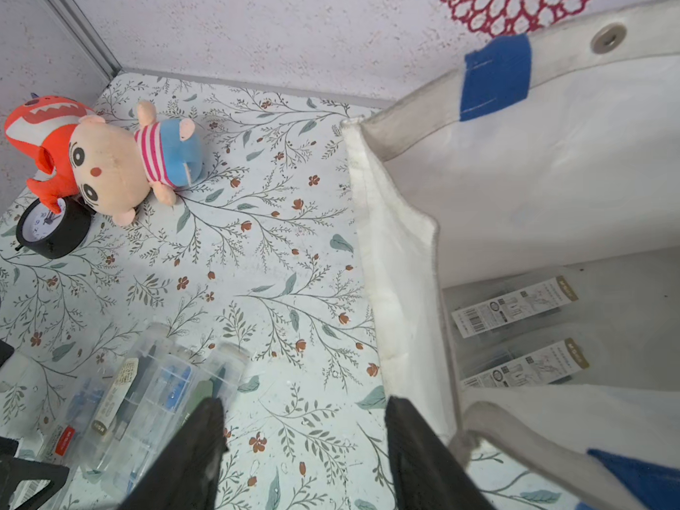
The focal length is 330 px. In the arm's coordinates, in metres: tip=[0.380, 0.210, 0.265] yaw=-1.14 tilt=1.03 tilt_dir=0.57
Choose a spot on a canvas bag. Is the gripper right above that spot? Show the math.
Canvas bag: pixel (550, 173)
Where the gripper would land: (368, 439)
Offset right in the image ≈ 0.164 m
Offset up in the image ≈ 0.163 m
Image right, in the arm's axes = (cos(yaw), sin(yaw)) = (cos(-1.14), sin(-1.14)) = (0.418, -0.909)
Image up, in the arm's axes = (-sin(yaw), cos(yaw)) = (0.909, 0.418)
Move = offset right · image right + offset up · image up = 0.164 · (0.418, -0.909) + 0.163 · (0.909, 0.418) = (0.217, -0.081) m
New position = tip + move = (0.380, 0.210) + (0.217, -0.081) = (0.597, 0.129) m
Distance to move = √(0.217² + (-0.081)²) = 0.232 m
Lined up (within 0.02 m)? 0.232 ≥ 0.02, so no
